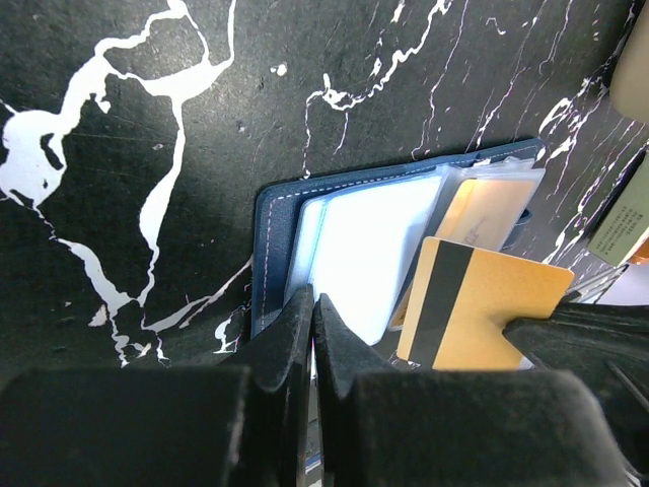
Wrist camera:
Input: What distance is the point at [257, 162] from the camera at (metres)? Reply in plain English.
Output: The point at [257, 162] has a depth from the camera of 0.110 m.
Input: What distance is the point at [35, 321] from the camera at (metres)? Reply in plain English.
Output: The point at [35, 321] has a depth from the camera of 0.100 m.
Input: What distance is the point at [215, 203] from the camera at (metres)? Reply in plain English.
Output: The point at [215, 203] has a depth from the camera of 0.110 m.
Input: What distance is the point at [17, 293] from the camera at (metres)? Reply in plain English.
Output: The point at [17, 293] has a depth from the camera of 0.093 m.
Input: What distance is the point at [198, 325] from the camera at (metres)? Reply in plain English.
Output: The point at [198, 325] has a depth from the camera of 0.136 m.
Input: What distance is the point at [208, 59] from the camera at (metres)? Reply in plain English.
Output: The point at [208, 59] has a depth from the camera of 0.086 m.
